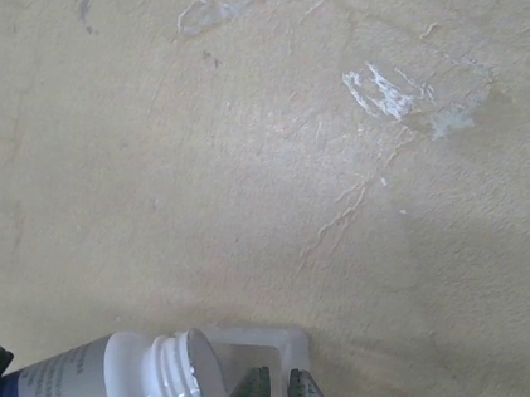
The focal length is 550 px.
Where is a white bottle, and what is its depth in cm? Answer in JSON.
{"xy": [130, 380], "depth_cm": 16.4}
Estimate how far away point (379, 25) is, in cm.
17.7
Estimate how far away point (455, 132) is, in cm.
17.0
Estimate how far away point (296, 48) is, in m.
0.191
